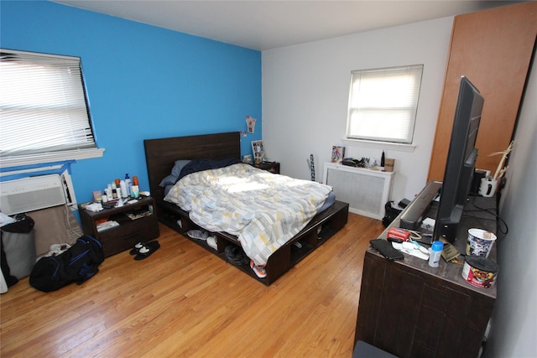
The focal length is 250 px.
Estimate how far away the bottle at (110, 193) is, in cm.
277.0
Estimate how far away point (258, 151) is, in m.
4.613
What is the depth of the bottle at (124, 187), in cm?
287.1
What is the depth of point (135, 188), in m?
2.874
